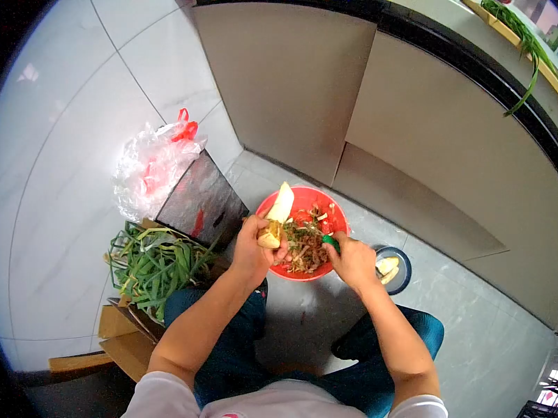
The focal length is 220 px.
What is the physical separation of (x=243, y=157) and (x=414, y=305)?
3.506ft

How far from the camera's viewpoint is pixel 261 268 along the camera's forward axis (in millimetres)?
349

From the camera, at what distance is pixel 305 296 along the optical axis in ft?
2.592

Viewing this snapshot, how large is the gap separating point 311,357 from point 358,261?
59.4cm

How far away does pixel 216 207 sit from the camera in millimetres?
634

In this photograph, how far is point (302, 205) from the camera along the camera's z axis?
0.729 metres

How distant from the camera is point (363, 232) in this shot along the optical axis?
0.898 metres

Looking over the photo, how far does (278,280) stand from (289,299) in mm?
87

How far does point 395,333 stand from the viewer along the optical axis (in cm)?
28.1

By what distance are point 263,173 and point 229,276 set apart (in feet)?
2.401

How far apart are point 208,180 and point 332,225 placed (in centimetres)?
39.2

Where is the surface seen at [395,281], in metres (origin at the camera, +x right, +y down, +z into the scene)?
(0.450, 0.286, 0.713)

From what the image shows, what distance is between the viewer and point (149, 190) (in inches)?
16.77

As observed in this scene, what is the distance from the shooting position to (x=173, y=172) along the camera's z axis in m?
0.410

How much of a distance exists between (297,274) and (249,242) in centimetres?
32.0

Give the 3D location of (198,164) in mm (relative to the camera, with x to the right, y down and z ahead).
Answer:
(-188, -103, 466)

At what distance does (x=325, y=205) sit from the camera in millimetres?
664

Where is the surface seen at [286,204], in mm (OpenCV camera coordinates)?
(14, -9, 395)
